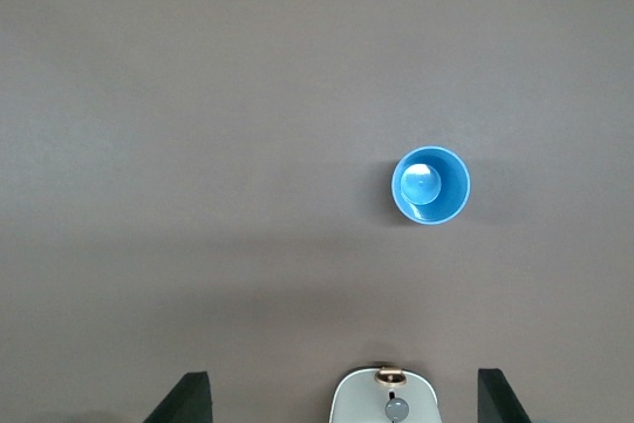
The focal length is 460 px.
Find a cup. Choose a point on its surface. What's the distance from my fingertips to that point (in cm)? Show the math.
Where the fingertips would meet: pixel (344, 377), depth ~ 16.4 cm
Cup: pixel (430, 178), depth ~ 57.1 cm
Ahead = object depth - fingertip depth = 57.1 - 16.4 = 40.7 cm
Right of the fingertips ~ 8.1 cm
Down from the fingertips ~ -10.3 cm
Distance = sqrt(ahead**2 + right**2 + down**2) = sqrt(40.7**2 + 8.1**2 + (-10.3)**2) = 42.8 cm
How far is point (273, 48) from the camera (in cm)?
56.8
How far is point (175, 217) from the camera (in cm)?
58.8
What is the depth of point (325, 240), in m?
0.59
